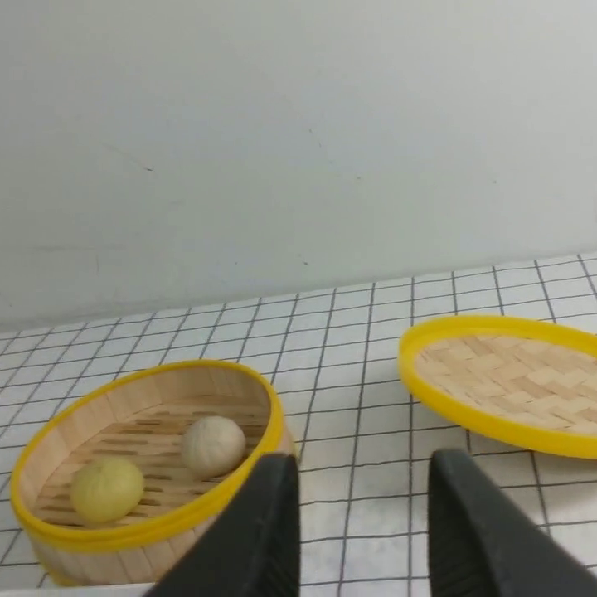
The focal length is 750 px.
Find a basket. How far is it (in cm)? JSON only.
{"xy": [128, 421], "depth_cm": 70.6}
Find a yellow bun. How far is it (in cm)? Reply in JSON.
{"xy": [109, 479], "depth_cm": 58.1}
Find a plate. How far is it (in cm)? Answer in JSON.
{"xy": [533, 382], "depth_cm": 63.7}
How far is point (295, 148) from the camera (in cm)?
84.8
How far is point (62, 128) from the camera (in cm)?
86.9
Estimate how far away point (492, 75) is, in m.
0.78
